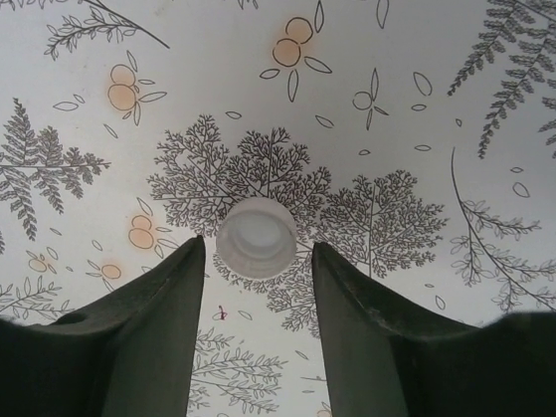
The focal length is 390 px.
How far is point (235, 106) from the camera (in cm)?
14.1
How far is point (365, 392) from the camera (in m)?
0.072
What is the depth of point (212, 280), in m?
0.175
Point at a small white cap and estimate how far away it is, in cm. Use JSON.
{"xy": [257, 233], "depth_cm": 16.0}
